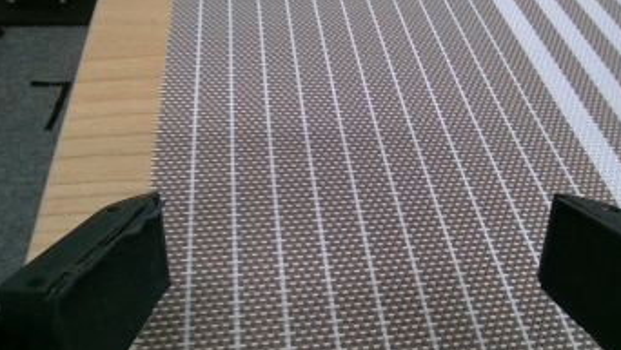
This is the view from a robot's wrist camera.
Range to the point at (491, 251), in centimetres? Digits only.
12
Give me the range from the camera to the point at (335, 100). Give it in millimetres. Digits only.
148
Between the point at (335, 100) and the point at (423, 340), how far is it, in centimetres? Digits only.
9
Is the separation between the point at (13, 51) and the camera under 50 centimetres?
no
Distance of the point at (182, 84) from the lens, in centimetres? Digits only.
15
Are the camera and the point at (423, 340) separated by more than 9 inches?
no
